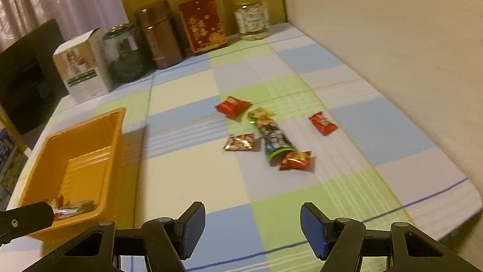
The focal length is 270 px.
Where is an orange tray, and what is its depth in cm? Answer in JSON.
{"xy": [76, 165], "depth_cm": 47.8}
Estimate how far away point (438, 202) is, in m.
0.274
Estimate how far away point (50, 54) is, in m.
0.816
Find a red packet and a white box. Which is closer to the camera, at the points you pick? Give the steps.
Red packet: pixel (319, 121), depth ≈ 41.3 cm
White box: pixel (78, 59), depth ≈ 61.6 cm
Comparison: 41.3 < 61.6
Closer to the camera: red packet
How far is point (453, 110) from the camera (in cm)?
29.3
